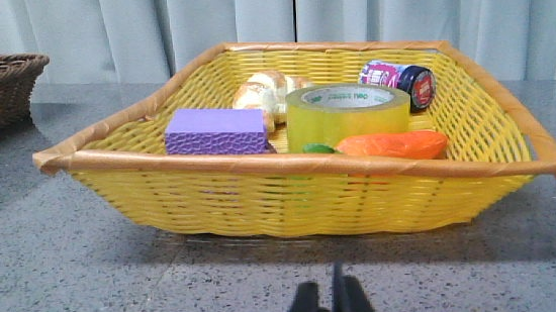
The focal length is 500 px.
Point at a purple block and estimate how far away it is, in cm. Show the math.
Position in the image: (216, 131)
Opposite edges: (166, 131), (266, 131)
Size in pixels = 266 - 166 = 100 px
Actual size ≈ 6.0 cm
Distance from the camera = focal length × actual size / size in pixels = 500 × 6.0 / 100 = 30.0 cm
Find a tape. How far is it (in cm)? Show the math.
Position in the image: (348, 116)
Opposite edges: (287, 122), (409, 101)
Size in pixels = √((409 - 287)² + (122 - 101)²) = 124 px
Actual size ≈ 10.5 cm
Distance from the camera = focal length × actual size / size in pixels = 500 × 10.5 / 124 = 42.3 cm
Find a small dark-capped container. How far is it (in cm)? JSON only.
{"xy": [401, 79], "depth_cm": 53.4}
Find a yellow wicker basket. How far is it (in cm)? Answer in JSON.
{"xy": [302, 194], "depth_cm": 27.9}
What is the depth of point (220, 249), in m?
0.32
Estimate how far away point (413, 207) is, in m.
0.29
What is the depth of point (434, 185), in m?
0.28
